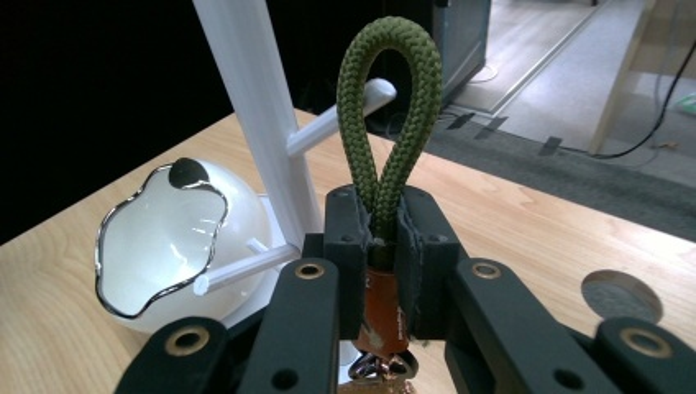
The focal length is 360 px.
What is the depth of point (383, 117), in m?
1.645
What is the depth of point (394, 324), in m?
0.097
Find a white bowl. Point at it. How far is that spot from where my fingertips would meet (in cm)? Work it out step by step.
Where the fingertips would meet: pixel (375, 217), depth ≈ 11.2 cm
White bowl: pixel (178, 232), depth ≈ 32.4 cm
Forward = object depth − fingertip depth = 32.4 − 11.2 = 21.2 cm
Right of the fingertips ≈ -16.3 cm
Down from the fingertips ≈ 2.6 cm
Straight-line distance = √(forward² + right² + down²) = √(21.2² + (-16.3)² + 2.6²) = 26.9 cm
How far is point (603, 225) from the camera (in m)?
0.314
